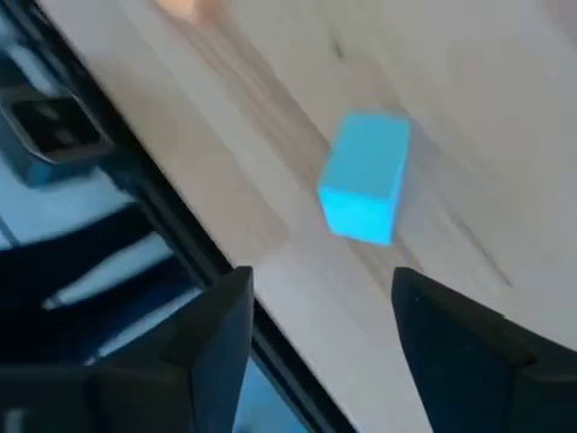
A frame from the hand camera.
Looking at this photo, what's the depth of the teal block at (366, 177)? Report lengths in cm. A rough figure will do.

about 15 centimetres

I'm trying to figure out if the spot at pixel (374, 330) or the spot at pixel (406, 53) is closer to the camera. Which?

the spot at pixel (406, 53)

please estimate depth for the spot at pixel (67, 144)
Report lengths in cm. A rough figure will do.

about 21 centimetres

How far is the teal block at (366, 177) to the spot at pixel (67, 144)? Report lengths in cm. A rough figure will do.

about 16 centimetres

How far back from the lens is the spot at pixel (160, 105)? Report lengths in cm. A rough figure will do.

about 22 centimetres

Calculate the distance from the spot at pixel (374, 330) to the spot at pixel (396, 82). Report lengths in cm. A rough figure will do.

about 12 centimetres

